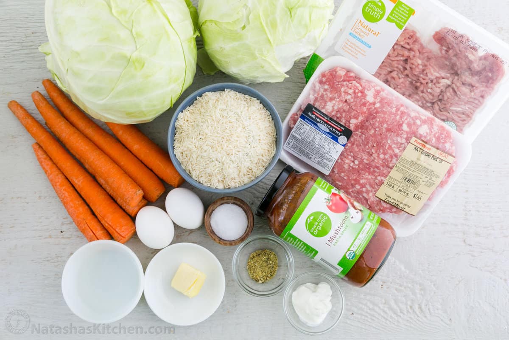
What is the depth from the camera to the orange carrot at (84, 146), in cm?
68.2
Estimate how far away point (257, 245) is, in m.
0.681
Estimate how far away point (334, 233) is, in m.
0.619
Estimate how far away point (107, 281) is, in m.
0.656
